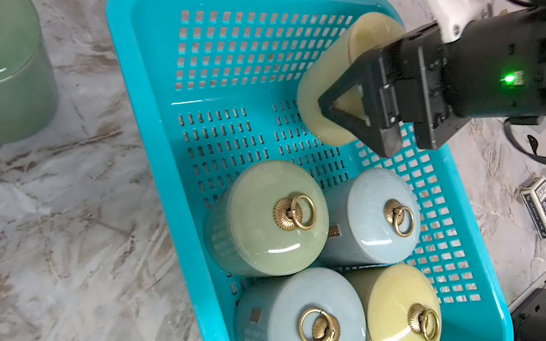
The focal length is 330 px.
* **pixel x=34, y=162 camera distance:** 10.6 inches
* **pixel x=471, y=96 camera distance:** 7.2 inches
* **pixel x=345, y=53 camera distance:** 10.1 inches
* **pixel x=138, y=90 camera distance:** 7.9 inches
